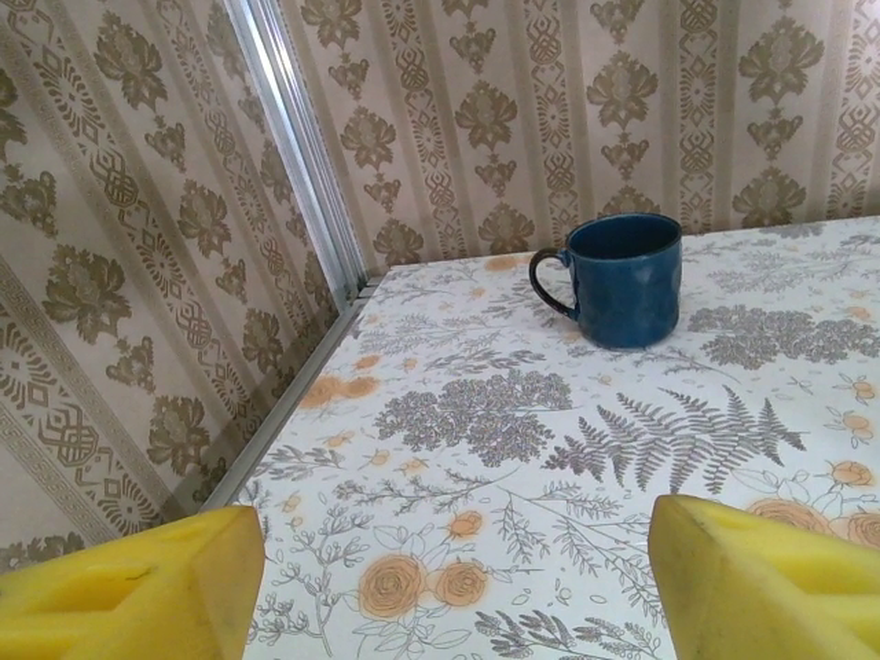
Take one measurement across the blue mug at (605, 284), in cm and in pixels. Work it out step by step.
True size ≈ 11.2 cm
Endpoints: (605, 217), (605, 347)
Size in the image = 347 - 217 = 130 px
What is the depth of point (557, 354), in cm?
45.6
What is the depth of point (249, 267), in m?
0.556
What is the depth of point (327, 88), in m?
0.608
